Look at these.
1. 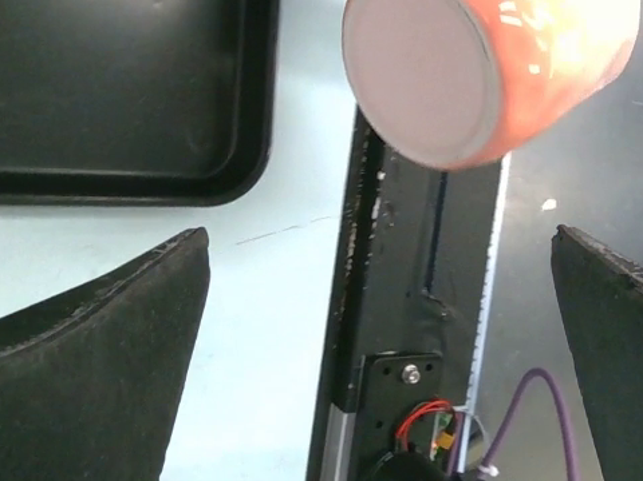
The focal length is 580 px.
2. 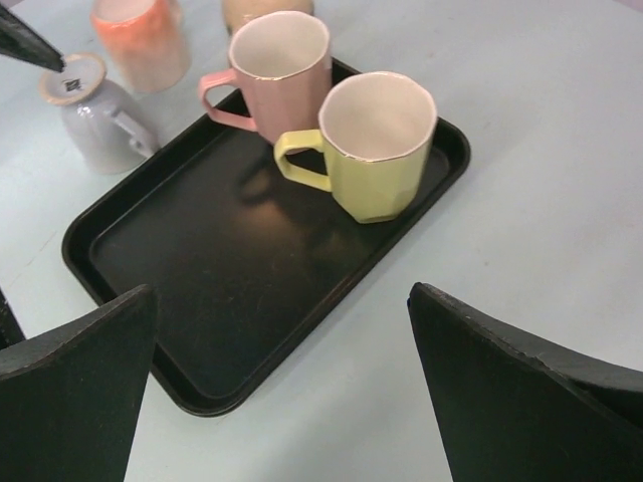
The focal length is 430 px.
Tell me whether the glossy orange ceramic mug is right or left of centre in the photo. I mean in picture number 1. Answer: right
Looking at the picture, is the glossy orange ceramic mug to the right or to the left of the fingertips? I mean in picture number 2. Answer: left
